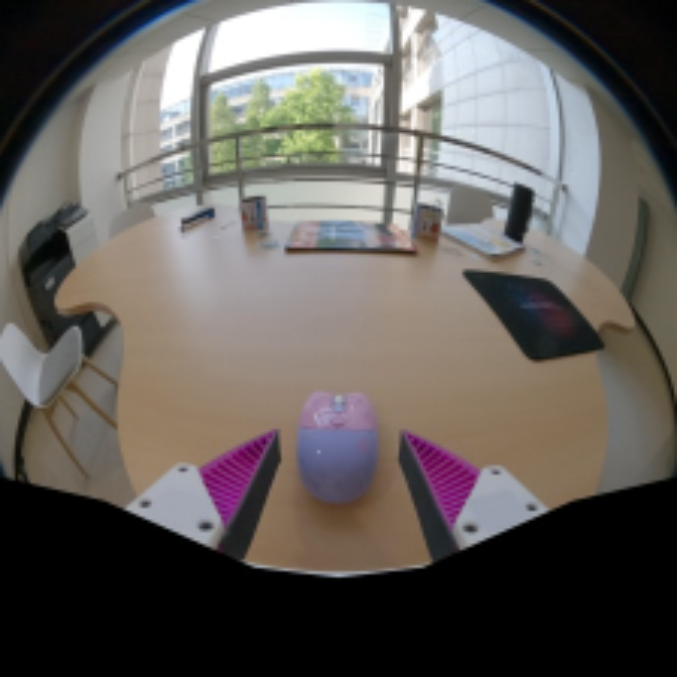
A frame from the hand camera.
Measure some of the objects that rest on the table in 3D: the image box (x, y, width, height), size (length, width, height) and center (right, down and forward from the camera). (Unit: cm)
1. purple computer mouse: [296, 393, 82, 112]; [8.6, 5.9, 3.5]; [-0.1, 8.7, 19.4] cm

